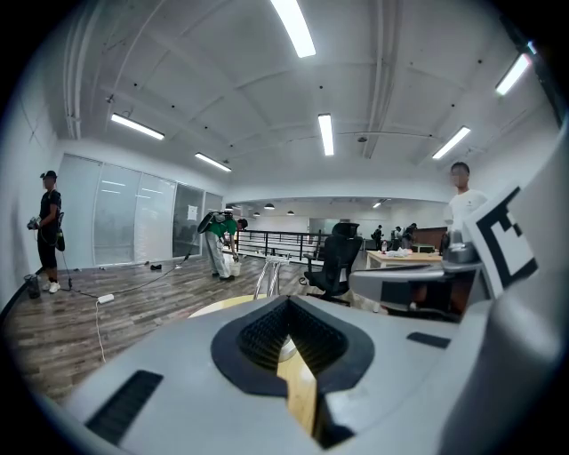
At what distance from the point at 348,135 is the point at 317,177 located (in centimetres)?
154.4

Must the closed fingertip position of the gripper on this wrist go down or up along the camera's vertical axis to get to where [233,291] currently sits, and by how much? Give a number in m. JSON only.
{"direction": "down", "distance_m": 1.024}

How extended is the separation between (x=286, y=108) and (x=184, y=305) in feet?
13.687

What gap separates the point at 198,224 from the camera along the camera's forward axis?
4320 mm

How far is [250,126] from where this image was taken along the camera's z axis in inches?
122.74

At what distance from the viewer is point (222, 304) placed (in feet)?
1.664

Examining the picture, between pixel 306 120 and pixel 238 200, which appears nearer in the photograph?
pixel 306 120

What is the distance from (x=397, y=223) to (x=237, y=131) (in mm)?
6987

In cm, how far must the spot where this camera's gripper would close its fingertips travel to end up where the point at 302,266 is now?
418.3

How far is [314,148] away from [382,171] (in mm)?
2246

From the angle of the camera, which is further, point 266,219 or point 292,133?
point 266,219

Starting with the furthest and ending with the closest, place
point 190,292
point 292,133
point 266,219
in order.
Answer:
point 266,219 > point 292,133 > point 190,292

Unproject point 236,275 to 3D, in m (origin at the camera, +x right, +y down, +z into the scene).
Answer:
(-1.134, 1.080, 2.819)

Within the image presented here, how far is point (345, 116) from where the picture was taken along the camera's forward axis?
241.2 centimetres

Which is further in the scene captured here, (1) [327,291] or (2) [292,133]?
(2) [292,133]

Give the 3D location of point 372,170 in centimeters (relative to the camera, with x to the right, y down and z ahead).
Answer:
(262.2, -178.1, 351.3)

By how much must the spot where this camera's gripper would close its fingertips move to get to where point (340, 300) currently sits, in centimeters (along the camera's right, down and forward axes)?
(75.3, 98.2, 158.4)

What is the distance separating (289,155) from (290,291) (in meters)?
4.242

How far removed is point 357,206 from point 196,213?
254.56 inches

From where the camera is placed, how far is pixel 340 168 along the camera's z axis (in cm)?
384.9

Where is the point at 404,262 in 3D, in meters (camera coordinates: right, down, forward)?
(1.504, 0.439, 1.347)

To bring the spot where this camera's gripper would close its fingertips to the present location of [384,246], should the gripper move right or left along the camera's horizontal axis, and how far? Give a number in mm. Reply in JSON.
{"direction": "right", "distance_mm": 1340}

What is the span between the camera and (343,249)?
4.662ft

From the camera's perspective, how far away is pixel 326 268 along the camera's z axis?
1495mm

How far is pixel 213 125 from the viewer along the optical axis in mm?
2940

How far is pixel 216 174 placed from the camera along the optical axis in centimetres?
491.5

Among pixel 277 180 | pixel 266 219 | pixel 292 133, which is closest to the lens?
pixel 292 133
